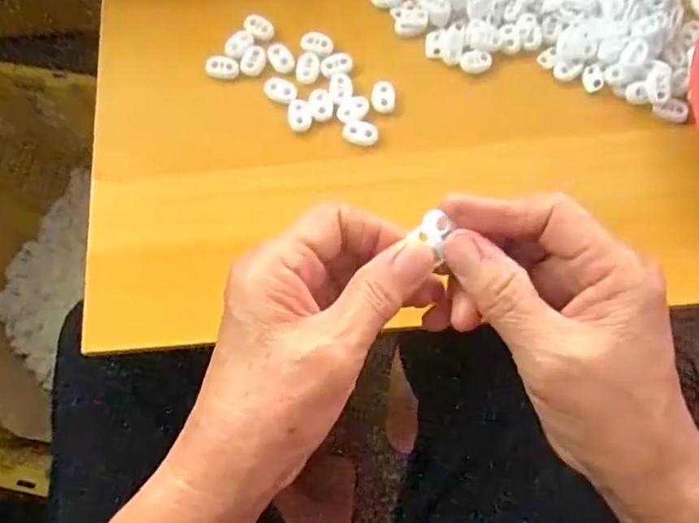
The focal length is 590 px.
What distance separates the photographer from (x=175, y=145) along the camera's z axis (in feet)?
1.263

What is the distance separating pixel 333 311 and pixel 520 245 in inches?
3.64

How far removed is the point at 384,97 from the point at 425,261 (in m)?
0.187

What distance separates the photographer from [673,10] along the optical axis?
41.1cm

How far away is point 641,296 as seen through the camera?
0.219 m

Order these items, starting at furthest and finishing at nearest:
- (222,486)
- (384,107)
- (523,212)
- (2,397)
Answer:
(2,397) > (384,107) > (523,212) > (222,486)

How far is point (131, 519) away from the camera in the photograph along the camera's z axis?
0.221 meters

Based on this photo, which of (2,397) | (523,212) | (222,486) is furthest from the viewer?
(2,397)

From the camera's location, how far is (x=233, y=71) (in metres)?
0.404

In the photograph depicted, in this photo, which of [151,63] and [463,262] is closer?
[463,262]

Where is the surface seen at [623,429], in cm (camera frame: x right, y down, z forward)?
(9.9, 6.1, 21.4)

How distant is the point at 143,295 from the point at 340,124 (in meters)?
0.169

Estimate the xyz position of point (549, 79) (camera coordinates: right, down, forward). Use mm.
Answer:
(137, -125, 406)

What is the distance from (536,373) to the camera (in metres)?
0.224

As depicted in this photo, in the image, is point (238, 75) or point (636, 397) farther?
point (238, 75)

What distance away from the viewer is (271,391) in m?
0.214

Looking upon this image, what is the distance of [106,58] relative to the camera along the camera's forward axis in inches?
15.78

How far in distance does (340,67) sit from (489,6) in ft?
0.376

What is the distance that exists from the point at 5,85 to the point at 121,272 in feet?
1.804

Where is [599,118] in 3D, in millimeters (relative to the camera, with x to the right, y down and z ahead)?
(169, -97, 400)

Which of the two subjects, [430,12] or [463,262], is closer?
[463,262]

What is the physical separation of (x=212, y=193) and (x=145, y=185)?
1.66 inches

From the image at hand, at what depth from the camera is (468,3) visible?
411 millimetres
